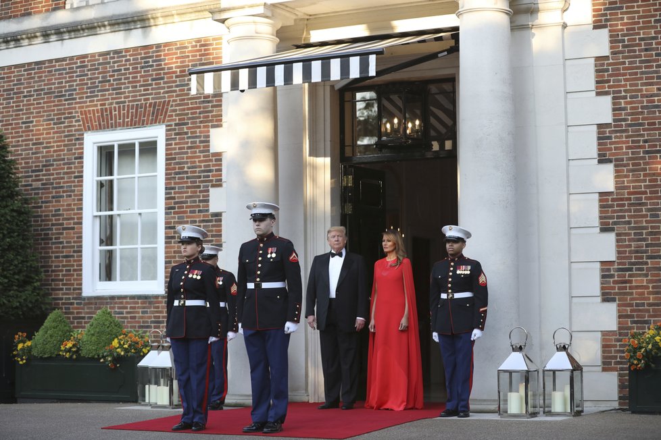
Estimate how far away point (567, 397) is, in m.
9.250
